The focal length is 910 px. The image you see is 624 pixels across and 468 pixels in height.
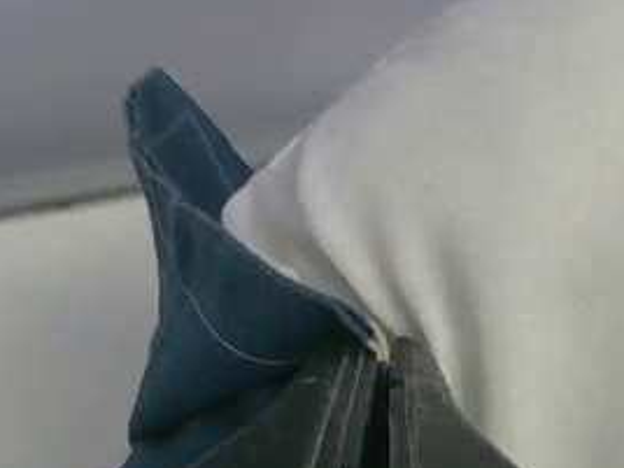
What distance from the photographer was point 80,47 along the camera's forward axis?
479 millimetres

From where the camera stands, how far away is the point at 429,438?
0.313 feet

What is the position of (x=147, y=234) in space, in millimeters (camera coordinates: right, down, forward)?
(-98, 0, 569)

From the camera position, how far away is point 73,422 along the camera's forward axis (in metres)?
0.49

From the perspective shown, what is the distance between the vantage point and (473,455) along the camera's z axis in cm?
9.1

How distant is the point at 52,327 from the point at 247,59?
0.20 metres

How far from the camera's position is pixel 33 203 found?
547mm

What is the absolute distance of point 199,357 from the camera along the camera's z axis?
5.89 inches

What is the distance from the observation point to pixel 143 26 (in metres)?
0.49

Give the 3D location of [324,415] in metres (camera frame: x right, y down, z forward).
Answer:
(0.002, 0.021, 0.103)

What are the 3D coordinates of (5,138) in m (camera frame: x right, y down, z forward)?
(-0.169, -0.053, 0.529)

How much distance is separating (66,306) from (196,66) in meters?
0.16

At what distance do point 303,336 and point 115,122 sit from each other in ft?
1.48

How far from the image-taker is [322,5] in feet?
1.82

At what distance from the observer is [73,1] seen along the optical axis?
440 millimetres
